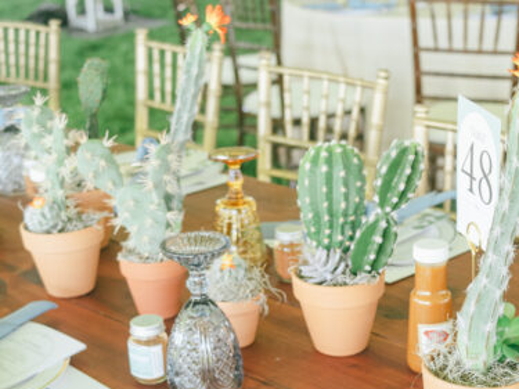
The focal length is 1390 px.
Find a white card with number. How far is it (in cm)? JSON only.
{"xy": [476, 170], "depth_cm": 127.9}
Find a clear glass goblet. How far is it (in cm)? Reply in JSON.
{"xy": [201, 328], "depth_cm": 137.3}
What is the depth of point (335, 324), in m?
1.468
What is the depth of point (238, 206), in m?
1.682
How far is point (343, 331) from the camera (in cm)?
147.3
